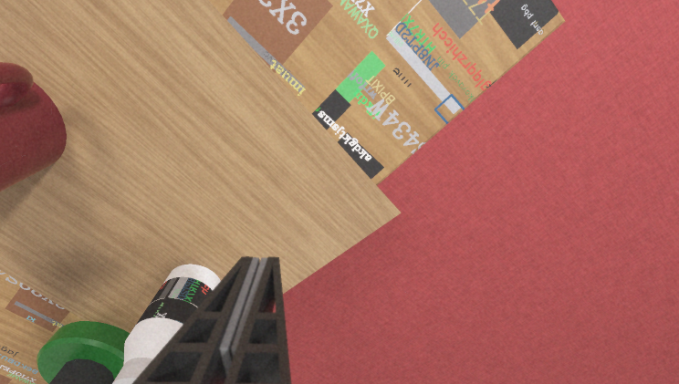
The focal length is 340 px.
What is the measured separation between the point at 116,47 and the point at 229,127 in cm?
7.7

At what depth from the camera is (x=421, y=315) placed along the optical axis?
4.232 ft

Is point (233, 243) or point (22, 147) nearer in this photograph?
point (22, 147)

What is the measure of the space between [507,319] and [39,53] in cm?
147.8

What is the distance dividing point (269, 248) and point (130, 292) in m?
0.129

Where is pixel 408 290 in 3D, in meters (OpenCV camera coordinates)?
(0.248, 0.353, 1.233)

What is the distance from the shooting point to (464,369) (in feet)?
4.712

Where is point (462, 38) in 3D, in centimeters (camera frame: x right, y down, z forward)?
(7.3, -9.1, 19.9)

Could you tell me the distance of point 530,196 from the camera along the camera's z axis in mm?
1049

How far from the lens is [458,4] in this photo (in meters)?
0.190

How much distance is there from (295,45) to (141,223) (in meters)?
0.177

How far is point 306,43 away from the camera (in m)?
0.201

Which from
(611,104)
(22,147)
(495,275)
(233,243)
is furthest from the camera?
(495,275)

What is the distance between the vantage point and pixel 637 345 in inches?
53.52

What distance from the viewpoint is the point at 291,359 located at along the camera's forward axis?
141.3 cm

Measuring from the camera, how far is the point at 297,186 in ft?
0.806

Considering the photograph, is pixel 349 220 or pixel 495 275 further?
pixel 495 275
